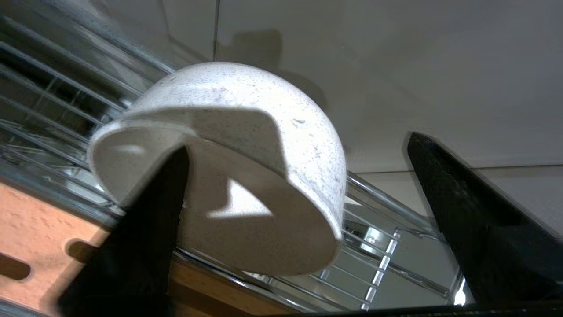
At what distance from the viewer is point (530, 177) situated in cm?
23.0

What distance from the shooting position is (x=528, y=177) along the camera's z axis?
231 millimetres

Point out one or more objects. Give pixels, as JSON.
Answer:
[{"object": "wooden block", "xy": [40, 229]}, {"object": "cream bowl", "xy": [246, 145]}]

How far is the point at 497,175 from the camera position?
255 millimetres
